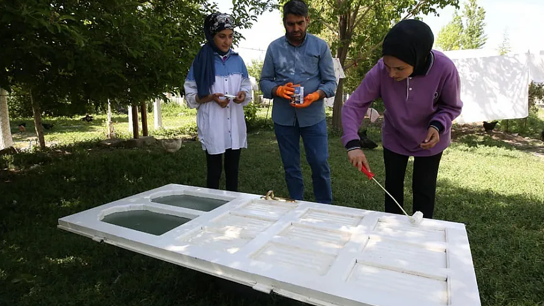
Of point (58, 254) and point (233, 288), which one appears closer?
point (233, 288)

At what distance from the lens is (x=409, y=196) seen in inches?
178

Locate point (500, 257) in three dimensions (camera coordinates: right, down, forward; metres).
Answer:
(1.77, 0.81, 2.74)

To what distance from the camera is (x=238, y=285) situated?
2.17 metres

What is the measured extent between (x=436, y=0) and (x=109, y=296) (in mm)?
9981

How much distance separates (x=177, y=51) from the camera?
473cm

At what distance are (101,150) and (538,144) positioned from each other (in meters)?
10.8

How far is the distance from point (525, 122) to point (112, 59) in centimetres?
1214

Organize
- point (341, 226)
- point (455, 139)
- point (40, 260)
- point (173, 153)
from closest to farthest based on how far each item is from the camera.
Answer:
point (341, 226)
point (40, 260)
point (173, 153)
point (455, 139)

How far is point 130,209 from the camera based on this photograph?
8.30 ft

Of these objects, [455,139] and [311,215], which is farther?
[455,139]

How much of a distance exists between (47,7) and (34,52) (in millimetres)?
722

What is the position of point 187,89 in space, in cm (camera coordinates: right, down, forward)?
(-73, -54, 304)

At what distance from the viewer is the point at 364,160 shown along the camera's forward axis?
2.09 metres

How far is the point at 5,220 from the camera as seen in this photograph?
137 inches

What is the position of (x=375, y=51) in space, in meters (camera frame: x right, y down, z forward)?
(3.75, -3.65, 12.85)

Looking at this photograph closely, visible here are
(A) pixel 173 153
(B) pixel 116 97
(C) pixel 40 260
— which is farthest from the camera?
(A) pixel 173 153

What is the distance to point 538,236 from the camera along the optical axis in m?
3.12

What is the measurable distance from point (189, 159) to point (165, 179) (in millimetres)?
1244

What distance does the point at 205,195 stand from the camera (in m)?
2.76

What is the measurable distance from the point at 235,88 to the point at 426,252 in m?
2.08

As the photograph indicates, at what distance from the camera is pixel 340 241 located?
184cm

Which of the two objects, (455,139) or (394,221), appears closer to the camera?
(394,221)
